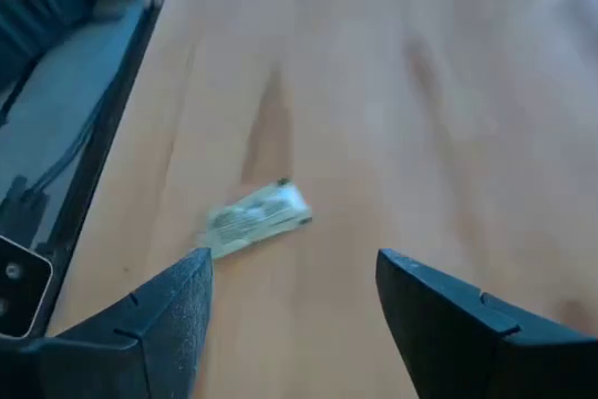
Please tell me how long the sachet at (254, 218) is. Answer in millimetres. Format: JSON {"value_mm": 65}
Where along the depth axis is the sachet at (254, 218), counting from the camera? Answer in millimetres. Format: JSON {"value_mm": 203}
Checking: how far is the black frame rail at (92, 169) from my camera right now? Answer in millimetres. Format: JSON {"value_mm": 269}
